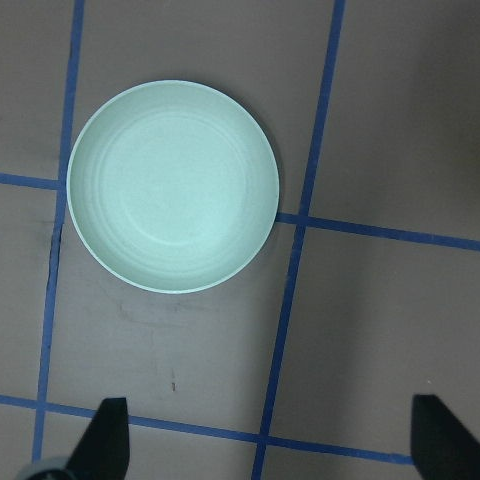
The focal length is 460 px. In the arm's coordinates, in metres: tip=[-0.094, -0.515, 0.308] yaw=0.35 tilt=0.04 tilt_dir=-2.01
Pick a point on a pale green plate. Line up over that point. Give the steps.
Pale green plate: pixel (173, 179)
Spot straight below the gripper: (252, 260)
Gap right in the image ~ -0.078 m
Gap up in the image ~ 0.078 m
Image right, in the arm's axes = (cos(yaw), sin(yaw)) = (cos(0.35), sin(0.35)) = (0.939, 0.343)
Image up, in the arm's axes = (-sin(yaw), cos(yaw)) = (-0.343, 0.939)
Move = gap right * image right + gap up * image up = -0.078 * (0.939, 0.343) + 0.078 * (-0.343, 0.939) = (-0.100, 0.046) m
Goal = tip + move = (-0.094, -0.515) + (-0.100, 0.046) = (-0.194, -0.469) m
Distance to move = sqrt((-0.100)**2 + 0.046**2) = 0.110 m
Lined up to begin with (within 0.02 m)? 0.110 >= 0.02, so no
